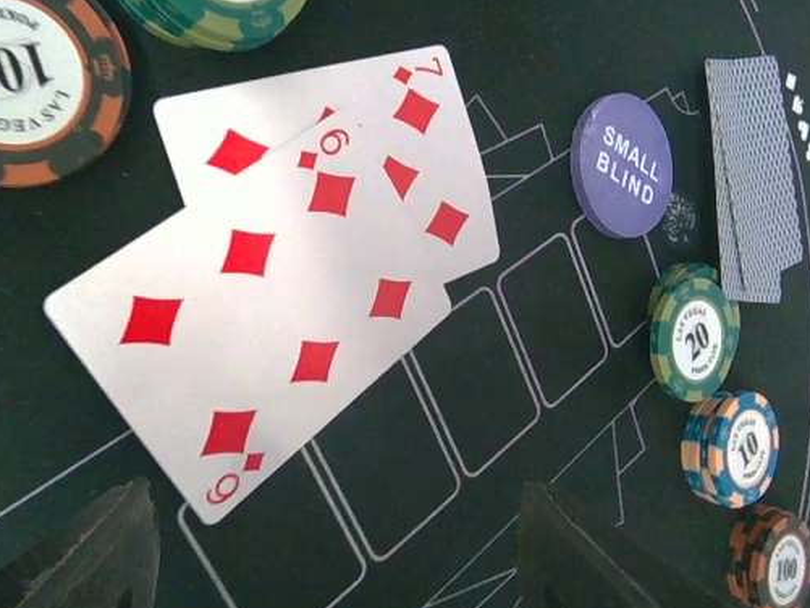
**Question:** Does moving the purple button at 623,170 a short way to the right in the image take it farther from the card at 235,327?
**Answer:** Yes.

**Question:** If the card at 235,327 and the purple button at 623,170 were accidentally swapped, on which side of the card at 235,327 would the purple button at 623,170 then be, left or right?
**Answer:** Left.

